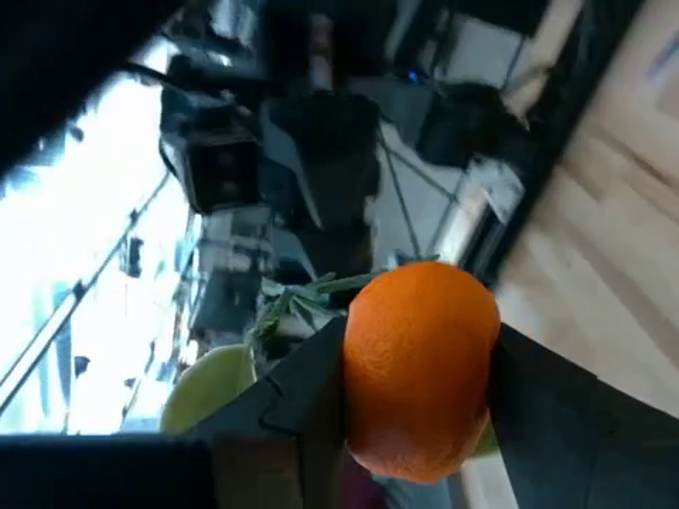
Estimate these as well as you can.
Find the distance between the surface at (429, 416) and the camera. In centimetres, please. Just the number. 8.2
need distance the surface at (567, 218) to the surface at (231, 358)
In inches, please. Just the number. 15.6
